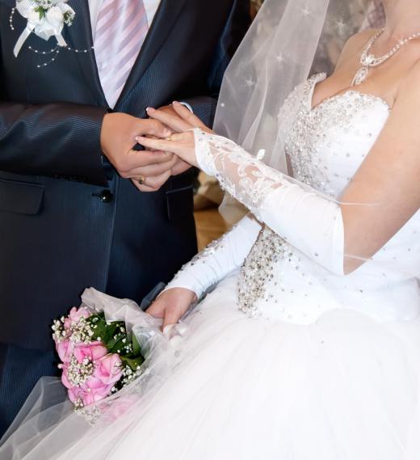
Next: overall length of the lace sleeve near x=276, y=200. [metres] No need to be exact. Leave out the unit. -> 0.26
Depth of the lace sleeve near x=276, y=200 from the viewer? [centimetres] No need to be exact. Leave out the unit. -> 134
